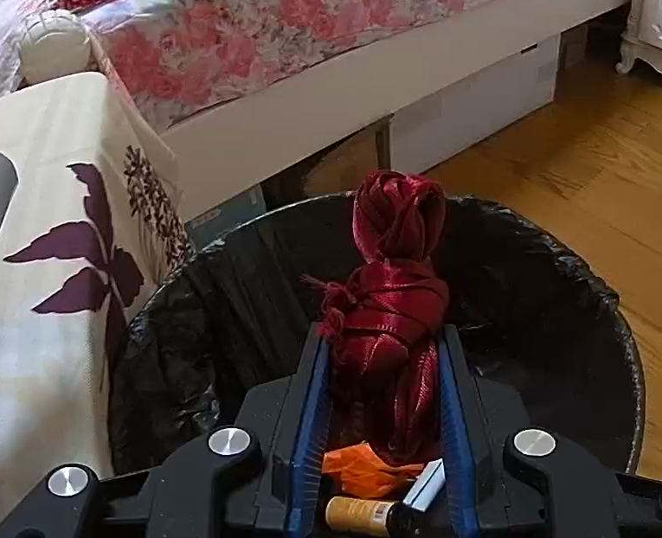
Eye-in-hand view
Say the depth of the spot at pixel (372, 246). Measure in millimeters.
123 mm.
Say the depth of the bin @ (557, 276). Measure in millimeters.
291 mm.
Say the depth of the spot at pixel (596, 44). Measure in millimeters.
1632 mm.
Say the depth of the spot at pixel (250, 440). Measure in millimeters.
82 mm.
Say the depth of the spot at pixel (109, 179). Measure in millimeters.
311 mm.
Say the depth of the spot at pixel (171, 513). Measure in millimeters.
67 mm.
